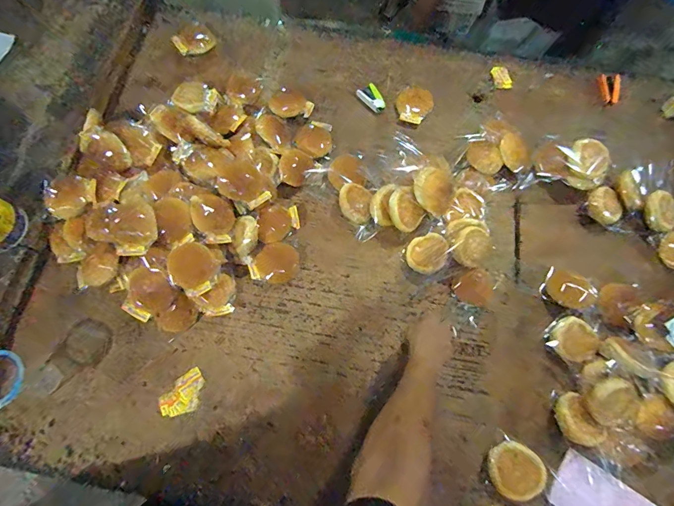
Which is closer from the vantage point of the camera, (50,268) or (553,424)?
(553,424)

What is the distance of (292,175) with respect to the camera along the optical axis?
0.89 meters

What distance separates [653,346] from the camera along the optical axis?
0.72 meters

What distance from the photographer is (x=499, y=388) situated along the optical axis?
29.75 inches

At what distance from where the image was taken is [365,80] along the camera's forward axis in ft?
3.41

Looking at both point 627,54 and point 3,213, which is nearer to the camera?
point 3,213

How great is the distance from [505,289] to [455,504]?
1.425 ft

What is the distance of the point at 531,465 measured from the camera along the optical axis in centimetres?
68.3

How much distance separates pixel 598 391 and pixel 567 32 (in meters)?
1.07

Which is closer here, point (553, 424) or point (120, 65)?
point (553, 424)

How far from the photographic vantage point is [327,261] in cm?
84.3

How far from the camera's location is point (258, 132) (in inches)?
35.27

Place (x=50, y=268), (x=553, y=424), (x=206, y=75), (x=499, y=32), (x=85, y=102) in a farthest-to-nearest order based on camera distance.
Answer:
(x=499, y=32)
(x=206, y=75)
(x=85, y=102)
(x=50, y=268)
(x=553, y=424)

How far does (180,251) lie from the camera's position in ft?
2.48

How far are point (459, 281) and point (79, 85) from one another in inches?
39.82

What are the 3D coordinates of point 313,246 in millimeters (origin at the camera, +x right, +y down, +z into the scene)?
(-53, -15, 855)

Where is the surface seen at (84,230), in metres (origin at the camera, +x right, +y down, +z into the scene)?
(-0.527, -0.046, 0.781)

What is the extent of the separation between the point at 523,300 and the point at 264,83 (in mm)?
835

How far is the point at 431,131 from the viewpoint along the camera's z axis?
3.271 feet

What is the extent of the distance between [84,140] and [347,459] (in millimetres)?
892

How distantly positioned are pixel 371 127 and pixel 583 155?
49.8cm

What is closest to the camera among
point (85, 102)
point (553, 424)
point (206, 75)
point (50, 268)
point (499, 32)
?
point (553, 424)

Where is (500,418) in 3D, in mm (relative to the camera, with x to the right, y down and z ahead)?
(322, 326, 740)
